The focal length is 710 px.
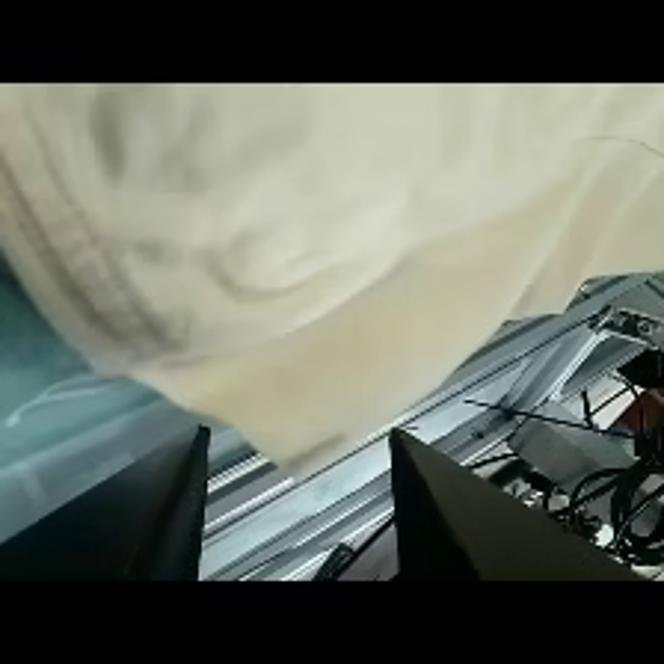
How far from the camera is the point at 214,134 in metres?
0.125

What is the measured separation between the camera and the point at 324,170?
0.150m

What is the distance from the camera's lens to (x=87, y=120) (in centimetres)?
10.7

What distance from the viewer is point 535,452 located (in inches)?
19.21

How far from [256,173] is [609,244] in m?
0.166

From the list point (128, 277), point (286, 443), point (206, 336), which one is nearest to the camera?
point (128, 277)

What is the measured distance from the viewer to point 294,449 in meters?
0.179

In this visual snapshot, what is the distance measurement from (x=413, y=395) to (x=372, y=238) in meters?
0.049

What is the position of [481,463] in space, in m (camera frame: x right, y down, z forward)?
(0.121, 0.085, 0.502)

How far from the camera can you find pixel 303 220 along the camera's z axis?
0.158m

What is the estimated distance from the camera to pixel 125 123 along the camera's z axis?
11.1 cm

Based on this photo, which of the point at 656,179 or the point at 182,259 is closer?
the point at 182,259

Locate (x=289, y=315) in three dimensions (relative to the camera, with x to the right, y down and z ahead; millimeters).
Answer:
(-5, -7, 168)

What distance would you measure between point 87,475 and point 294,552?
228 mm

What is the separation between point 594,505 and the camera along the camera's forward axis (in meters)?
0.440

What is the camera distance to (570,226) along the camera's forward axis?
0.240m

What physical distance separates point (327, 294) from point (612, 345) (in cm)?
43.4

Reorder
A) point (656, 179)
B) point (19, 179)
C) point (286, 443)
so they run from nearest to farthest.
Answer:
1. point (19, 179)
2. point (286, 443)
3. point (656, 179)

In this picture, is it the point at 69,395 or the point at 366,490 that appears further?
the point at 366,490

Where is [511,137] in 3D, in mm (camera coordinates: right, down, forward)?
(54, -55, 189)

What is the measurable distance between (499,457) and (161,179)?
43.9 centimetres

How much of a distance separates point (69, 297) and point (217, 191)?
34 mm

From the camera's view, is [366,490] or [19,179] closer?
[19,179]
